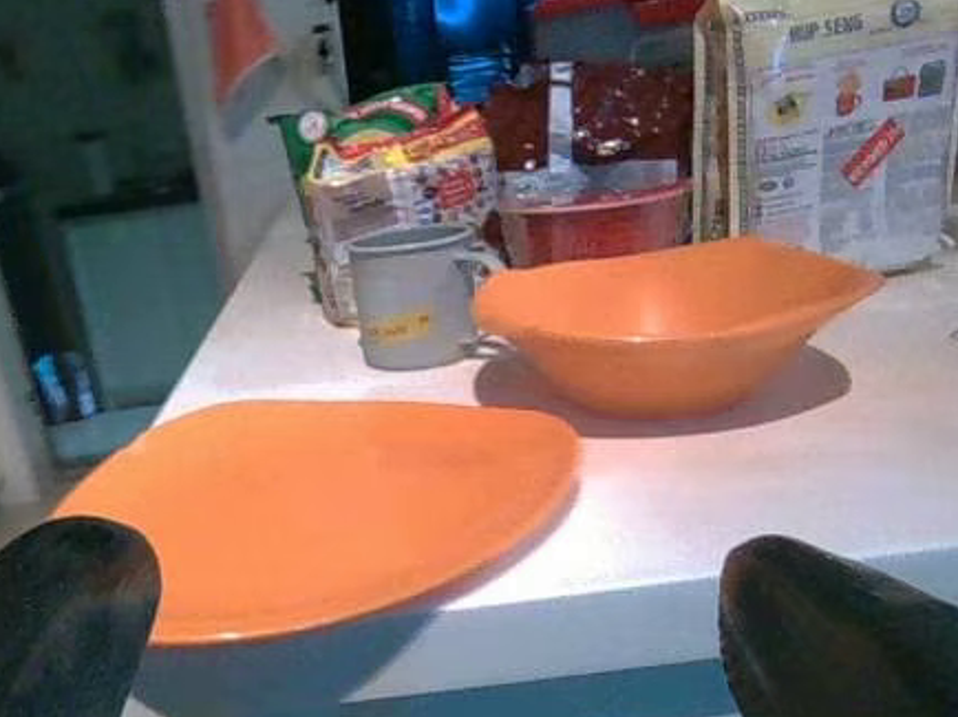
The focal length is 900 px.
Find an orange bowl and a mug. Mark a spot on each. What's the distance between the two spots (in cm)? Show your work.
Orange bowl: at (614, 356), depth ≈ 39.1 cm
Mug: at (418, 274), depth ≈ 54.4 cm
Gap across the image ≈ 10.6 cm
Depth gap = 54.4 - 39.1 = 15.3 cm
Straight-line distance = √(gap across the image² + depth gap²) = √(10.6² + 15.3²) = 18.6 cm
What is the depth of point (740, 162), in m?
0.574
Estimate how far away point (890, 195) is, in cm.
57.9
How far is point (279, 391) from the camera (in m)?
0.569
